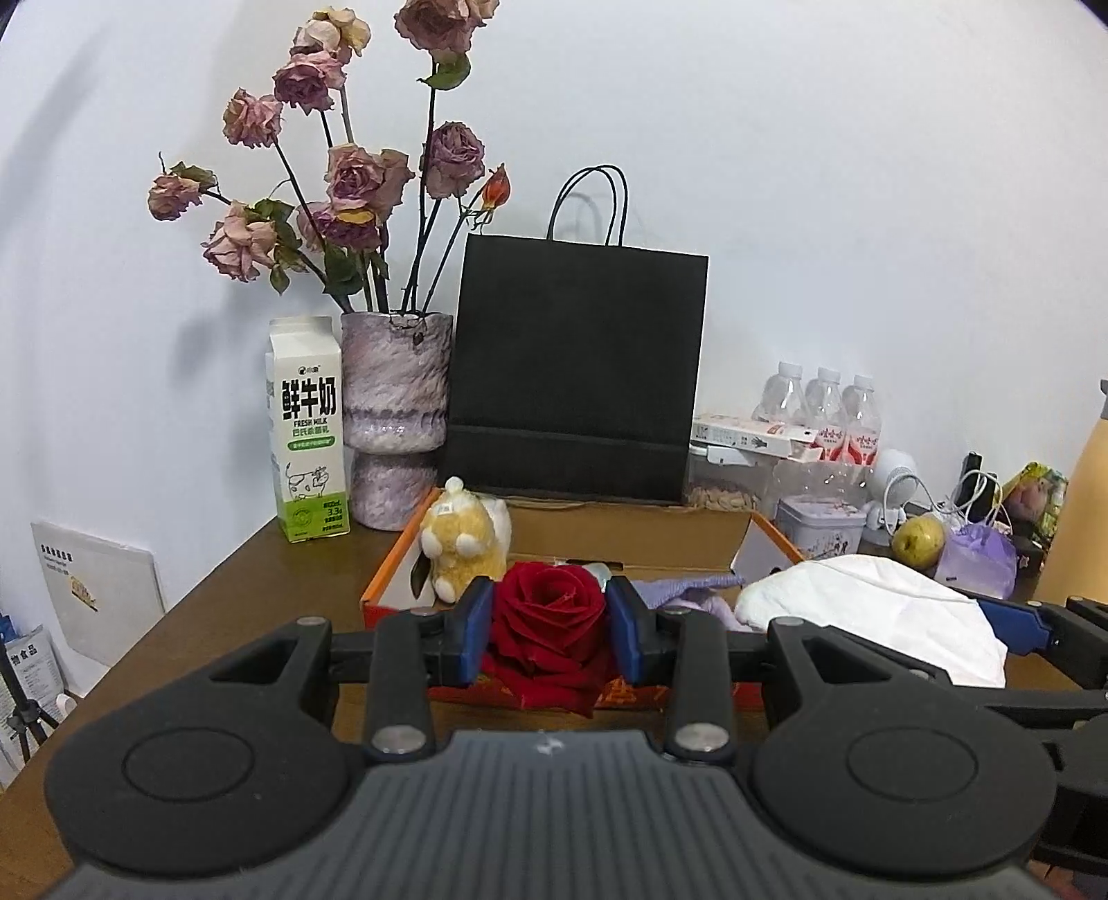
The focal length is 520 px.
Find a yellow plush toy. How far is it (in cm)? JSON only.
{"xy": [463, 532], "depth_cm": 37.8}
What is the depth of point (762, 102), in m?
0.527
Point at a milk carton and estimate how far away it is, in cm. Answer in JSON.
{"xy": [302, 361], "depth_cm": 46.0}
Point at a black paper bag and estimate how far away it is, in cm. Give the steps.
Pixel: (575, 363)
Edge pixels: (452, 359), (695, 383)
Span in the image = √((695 − 452)² + (383 − 359)²) = 244 px
Actual span ≈ 24.8 cm
Depth = focal length × actual span / span in the image = 520 × 24.8 / 244 = 52.9 cm
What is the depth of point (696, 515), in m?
0.502
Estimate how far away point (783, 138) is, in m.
0.540
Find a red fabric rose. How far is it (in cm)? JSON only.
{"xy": [548, 639], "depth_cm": 13.2}
